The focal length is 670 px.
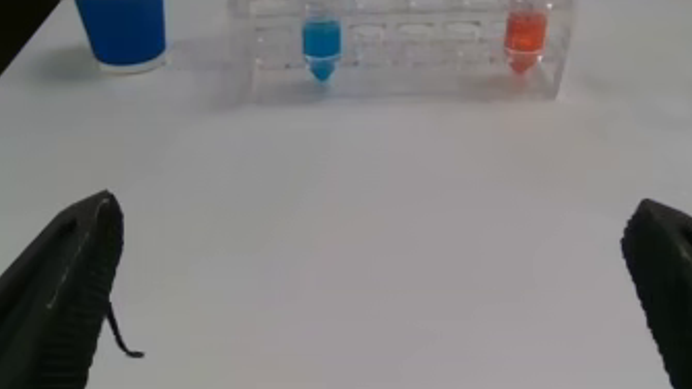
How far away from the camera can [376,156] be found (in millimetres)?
444

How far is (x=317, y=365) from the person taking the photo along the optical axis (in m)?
0.31

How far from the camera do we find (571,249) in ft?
1.22

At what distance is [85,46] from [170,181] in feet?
0.76

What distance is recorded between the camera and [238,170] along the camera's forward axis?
430mm

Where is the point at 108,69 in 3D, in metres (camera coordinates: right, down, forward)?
(-0.192, -0.100, 0.537)

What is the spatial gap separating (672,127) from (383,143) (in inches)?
7.91

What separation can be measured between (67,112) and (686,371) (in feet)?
1.57

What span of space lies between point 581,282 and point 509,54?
20.5 centimetres

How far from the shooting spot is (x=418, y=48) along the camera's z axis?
0.49 metres

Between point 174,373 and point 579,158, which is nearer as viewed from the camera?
point 174,373

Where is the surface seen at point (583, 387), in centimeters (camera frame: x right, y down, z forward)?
(10.6, 8.6, 29.8)

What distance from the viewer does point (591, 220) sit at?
391mm

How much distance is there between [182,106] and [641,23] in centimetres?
41.0

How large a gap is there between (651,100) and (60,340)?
502 millimetres

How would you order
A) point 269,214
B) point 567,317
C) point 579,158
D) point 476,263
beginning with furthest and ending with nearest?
point 579,158
point 269,214
point 476,263
point 567,317

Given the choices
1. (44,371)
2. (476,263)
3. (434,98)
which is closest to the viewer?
(44,371)

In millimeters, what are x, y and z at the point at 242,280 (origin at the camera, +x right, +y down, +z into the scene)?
(-55, 46, 350)

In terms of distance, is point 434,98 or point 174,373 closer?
point 174,373

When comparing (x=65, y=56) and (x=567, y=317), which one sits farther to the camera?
(x=65, y=56)

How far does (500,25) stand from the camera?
19.26 inches

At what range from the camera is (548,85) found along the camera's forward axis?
50.4 cm

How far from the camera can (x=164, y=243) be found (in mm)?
372
